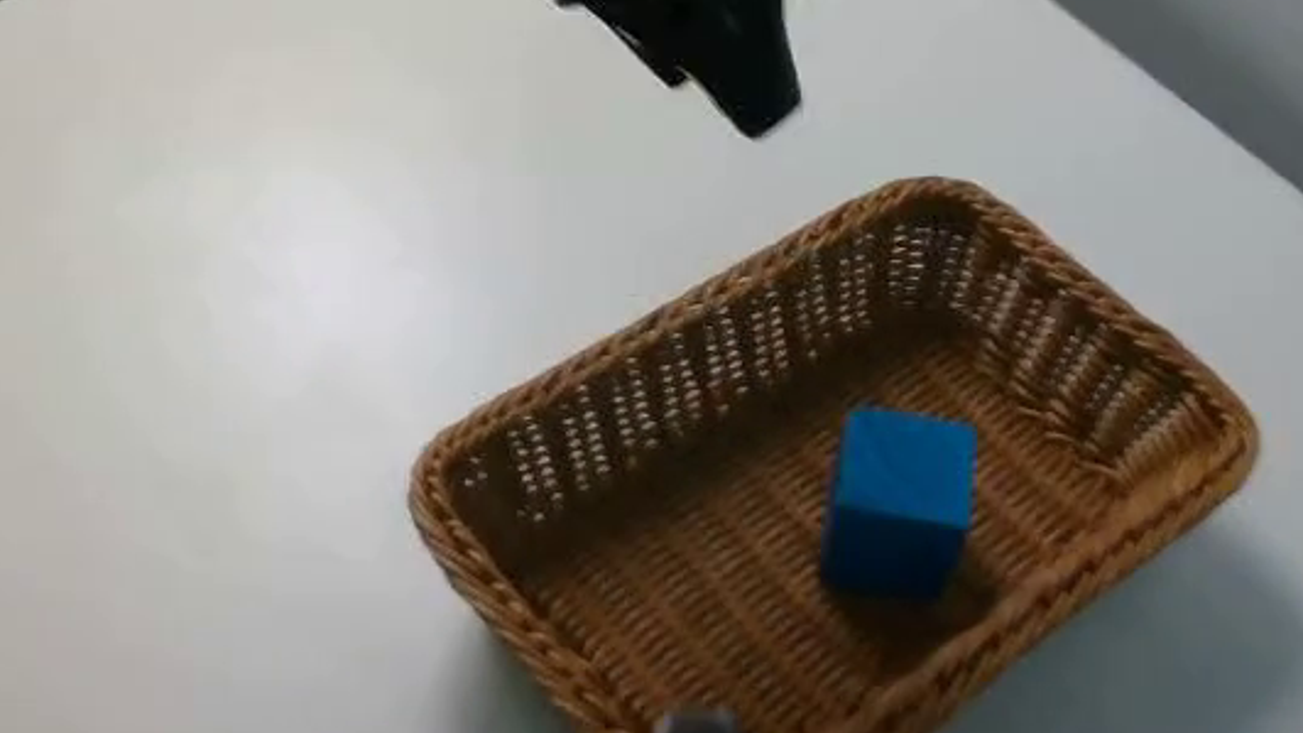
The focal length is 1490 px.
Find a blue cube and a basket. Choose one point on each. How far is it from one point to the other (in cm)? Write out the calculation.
Blue cube: pixel (900, 506), depth ≈ 55.0 cm
Basket: pixel (623, 513), depth ≈ 60.3 cm
Offset in the image plane ≈ 10.4 cm
Depth offset = 60.3 - 55.0 = 5.3 cm
Distance = √(offset in the image plane² + depth offset²) = √(10.4² + 5.3²) = 11.7 cm
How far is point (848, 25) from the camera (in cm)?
83.4
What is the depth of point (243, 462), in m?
0.618
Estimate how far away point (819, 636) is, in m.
0.575
